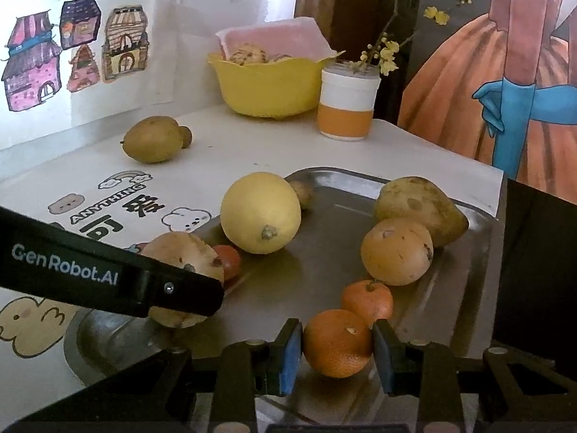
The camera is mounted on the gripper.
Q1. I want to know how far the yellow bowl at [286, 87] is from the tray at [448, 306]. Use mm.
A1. 395 mm

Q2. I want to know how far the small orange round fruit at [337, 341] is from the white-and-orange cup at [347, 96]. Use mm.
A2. 400 mm

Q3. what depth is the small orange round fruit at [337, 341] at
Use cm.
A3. 13.6 cm

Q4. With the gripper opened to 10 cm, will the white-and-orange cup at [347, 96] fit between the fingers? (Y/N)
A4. Y

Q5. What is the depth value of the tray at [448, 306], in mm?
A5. 223 mm

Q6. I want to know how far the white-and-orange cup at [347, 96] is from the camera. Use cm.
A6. 45.9 cm

